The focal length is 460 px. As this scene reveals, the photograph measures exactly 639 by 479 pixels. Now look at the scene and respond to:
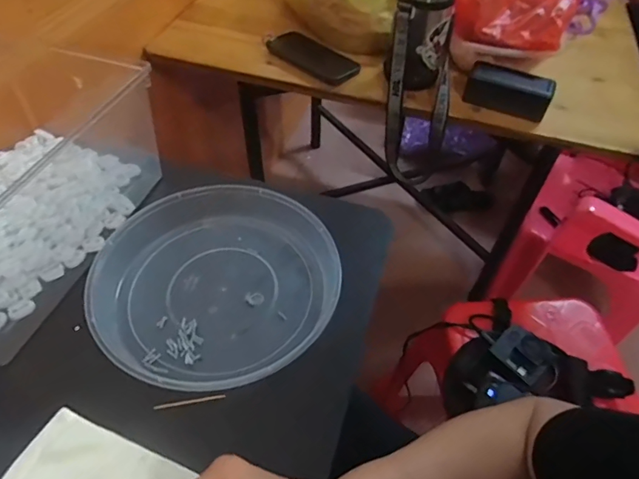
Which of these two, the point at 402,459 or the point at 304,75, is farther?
the point at 304,75

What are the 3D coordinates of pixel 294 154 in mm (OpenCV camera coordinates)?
(-102, -349, 1876)

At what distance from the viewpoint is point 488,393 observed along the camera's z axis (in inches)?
26.57

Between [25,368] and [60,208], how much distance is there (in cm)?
17.5

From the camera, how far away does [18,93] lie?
578mm

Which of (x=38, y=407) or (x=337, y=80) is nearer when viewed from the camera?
(x=38, y=407)

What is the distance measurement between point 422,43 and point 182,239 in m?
0.471

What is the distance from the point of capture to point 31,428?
1.378 feet

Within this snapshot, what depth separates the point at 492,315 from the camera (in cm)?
78.1

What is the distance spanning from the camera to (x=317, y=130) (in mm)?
1804

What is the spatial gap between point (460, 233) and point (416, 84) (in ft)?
2.185

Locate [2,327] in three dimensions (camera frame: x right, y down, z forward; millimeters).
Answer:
(-297, 82, 446)

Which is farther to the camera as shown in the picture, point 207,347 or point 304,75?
point 304,75

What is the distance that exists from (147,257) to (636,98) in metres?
0.866

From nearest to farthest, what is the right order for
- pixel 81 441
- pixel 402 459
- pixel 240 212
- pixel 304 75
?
pixel 402 459
pixel 81 441
pixel 240 212
pixel 304 75

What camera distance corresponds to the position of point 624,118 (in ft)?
2.695

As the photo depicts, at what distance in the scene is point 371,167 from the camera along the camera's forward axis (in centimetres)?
164.9

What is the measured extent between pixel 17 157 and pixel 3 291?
0.184m

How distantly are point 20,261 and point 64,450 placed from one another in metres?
0.204

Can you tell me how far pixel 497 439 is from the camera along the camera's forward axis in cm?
36.8

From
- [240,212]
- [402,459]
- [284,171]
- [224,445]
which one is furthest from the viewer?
[284,171]

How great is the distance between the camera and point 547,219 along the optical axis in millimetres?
1178

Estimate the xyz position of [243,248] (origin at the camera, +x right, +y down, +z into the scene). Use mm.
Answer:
(-84, 10, 516)
